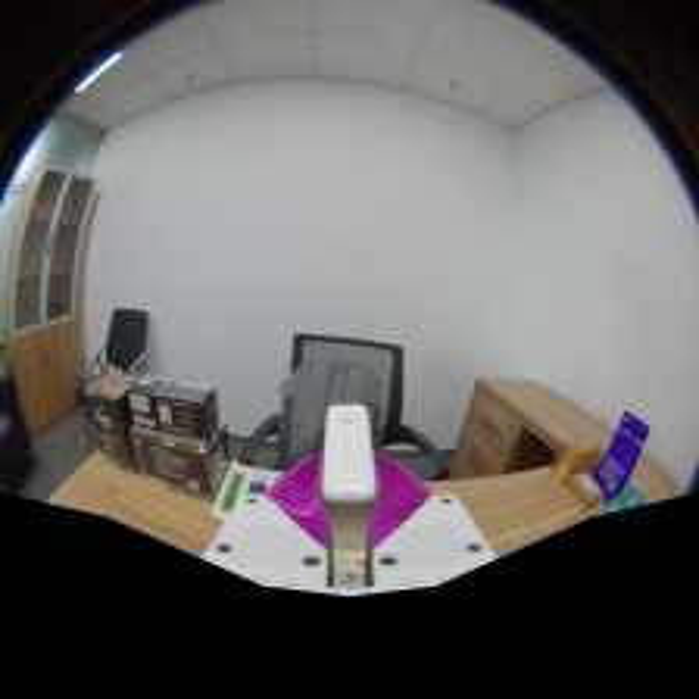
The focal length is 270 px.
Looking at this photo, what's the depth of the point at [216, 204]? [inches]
48.8in
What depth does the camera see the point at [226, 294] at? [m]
1.374m
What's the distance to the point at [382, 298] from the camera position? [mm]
1462mm
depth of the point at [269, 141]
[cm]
117.2cm
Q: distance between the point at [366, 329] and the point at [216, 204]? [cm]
112.2cm
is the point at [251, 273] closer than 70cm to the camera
no
